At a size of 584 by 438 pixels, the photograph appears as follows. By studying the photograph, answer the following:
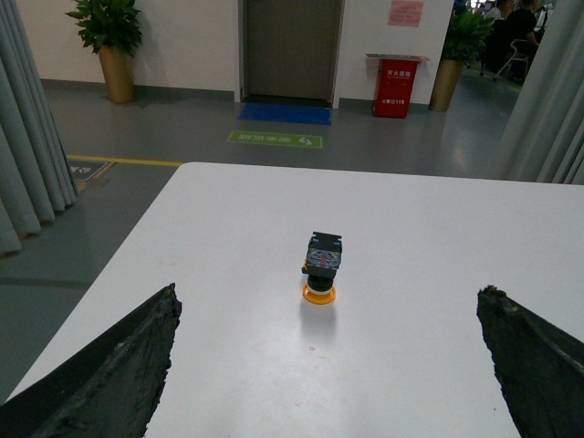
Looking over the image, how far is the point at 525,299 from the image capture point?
41.8 cm

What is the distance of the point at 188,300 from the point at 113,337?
0.329 m

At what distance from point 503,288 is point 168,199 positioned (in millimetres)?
495

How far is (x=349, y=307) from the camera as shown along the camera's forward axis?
39.0 centimetres

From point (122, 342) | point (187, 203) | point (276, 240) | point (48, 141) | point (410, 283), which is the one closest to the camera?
point (122, 342)

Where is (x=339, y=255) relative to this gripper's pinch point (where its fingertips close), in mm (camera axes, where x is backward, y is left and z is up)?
(-264, -39, -10)

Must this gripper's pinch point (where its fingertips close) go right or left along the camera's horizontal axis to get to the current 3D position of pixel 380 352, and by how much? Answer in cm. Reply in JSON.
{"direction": "right", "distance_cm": 7.4}

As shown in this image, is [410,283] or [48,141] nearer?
[410,283]

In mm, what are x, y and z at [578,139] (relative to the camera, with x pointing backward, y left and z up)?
(-1120, -892, 264)

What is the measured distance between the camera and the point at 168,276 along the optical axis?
42.5 cm

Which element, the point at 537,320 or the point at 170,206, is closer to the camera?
the point at 537,320

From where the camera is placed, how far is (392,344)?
0.348 metres

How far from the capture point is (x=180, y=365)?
0.318 m

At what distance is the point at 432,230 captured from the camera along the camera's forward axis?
0.543m

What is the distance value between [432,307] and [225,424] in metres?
0.246

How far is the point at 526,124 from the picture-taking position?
53.87 inches

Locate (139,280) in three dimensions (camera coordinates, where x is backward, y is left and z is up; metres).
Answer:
(-0.418, 0.176, -0.065)

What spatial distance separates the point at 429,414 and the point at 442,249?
0.260 m

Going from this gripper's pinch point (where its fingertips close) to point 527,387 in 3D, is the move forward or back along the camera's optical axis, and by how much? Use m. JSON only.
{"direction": "back", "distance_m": 0.020}

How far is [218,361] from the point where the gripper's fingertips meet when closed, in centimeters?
25.4

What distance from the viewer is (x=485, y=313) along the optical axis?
9.5 cm

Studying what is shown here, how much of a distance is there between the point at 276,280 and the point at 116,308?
0.173 metres

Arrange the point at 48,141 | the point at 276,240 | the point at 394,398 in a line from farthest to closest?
the point at 48,141
the point at 276,240
the point at 394,398

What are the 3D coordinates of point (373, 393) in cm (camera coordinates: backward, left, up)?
(-30.2, -6.8, -14.1)

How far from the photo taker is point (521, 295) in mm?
426

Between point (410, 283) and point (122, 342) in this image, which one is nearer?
point (122, 342)
